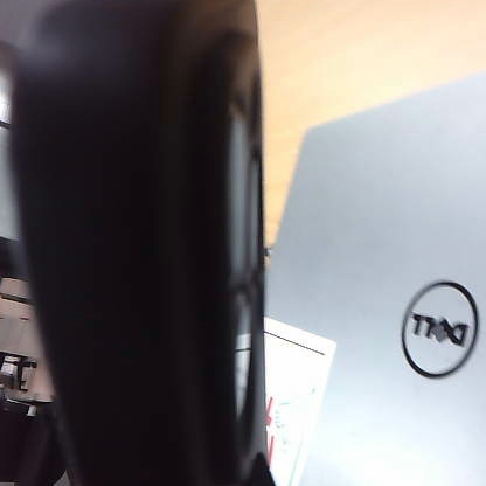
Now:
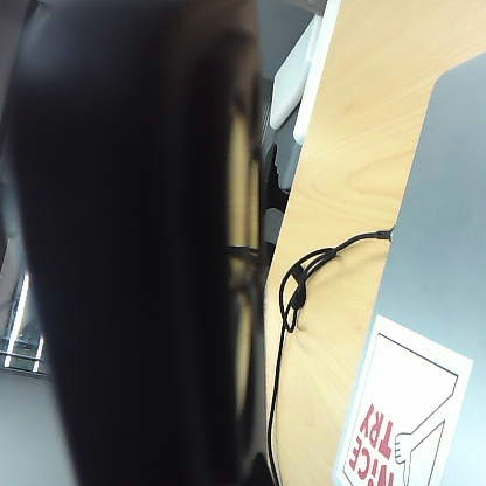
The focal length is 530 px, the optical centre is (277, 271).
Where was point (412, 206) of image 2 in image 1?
[288, 229]
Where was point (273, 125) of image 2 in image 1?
hidden
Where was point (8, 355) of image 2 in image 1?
out of view
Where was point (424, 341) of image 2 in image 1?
[299, 333]
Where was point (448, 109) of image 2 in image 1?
[316, 157]
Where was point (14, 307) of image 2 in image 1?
out of view
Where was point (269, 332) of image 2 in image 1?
hidden
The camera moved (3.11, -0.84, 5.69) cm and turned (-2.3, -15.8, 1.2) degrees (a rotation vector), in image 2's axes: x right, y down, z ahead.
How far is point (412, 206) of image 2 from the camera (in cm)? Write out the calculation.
Match in image 1: (288, 229)
Lens distortion: small
Without the rotation = (288, 229) rotated by (2.3, 15.8, -1.2) degrees = (438, 203)
Disparity in x = 438 - 412 = 26 px
Pixels from centre = 438 - 277 = 161 px
Depth = (focal length * move right - pixels from centre * move ahead) / disparity = (530 * 3.11 - 161 * 5.69) / 26 = (1648.3 - 916.09) / 26 = 732.21 / 26 = 28.2 cm
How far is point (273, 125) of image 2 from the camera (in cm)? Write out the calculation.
Match in image 1: hidden, so can't triangulate
Depth ≈ 360.7 cm
